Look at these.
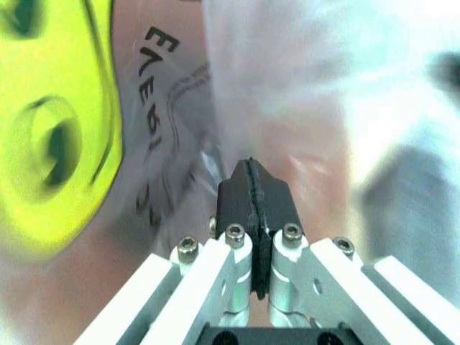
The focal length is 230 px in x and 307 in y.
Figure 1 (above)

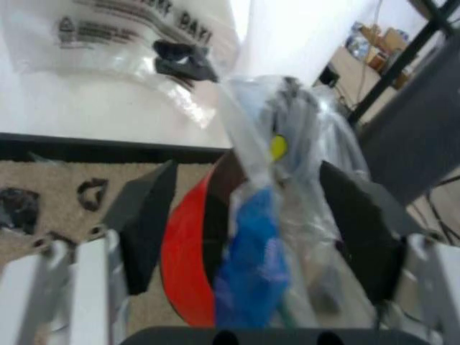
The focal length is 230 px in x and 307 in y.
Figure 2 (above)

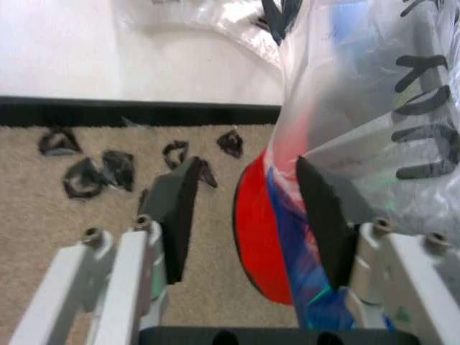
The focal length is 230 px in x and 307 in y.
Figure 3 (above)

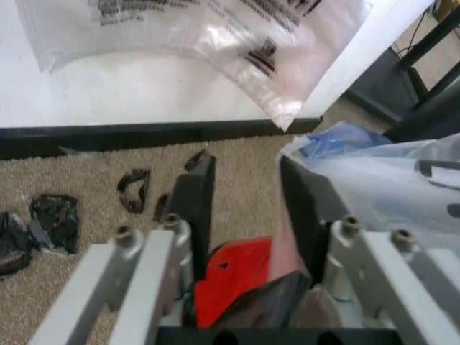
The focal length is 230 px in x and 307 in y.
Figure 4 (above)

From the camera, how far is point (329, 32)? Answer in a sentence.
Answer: The camera is separated from point (329, 32) by 256 mm.
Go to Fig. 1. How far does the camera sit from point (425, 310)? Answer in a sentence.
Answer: The camera sees point (425, 310) at a depth of 60 mm.
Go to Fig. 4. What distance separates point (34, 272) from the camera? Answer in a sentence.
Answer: The distance between the lens and point (34, 272) is 301 mm.
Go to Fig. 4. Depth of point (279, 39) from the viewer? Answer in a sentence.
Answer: From the look of it, point (279, 39) is 275 mm from the camera.
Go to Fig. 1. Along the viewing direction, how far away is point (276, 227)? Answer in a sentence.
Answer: The z-distance from the camera to point (276, 227) is 96 mm.
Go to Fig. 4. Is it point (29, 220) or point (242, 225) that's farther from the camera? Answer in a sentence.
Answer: Of point (29, 220) and point (242, 225), the more remote from the camera is point (242, 225).
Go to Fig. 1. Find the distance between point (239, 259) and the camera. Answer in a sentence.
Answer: The camera sees point (239, 259) at a depth of 85 mm.
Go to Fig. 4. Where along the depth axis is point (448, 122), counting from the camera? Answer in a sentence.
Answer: In camera coordinates, point (448, 122) has a depth of 566 mm.
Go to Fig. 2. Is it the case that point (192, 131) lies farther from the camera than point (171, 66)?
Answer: yes
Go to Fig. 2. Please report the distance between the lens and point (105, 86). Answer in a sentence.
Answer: The distance between the lens and point (105, 86) is 419 mm.
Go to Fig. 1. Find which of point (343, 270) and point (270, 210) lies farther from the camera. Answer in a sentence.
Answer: Of point (343, 270) and point (270, 210), the one with the larger depth is point (270, 210).
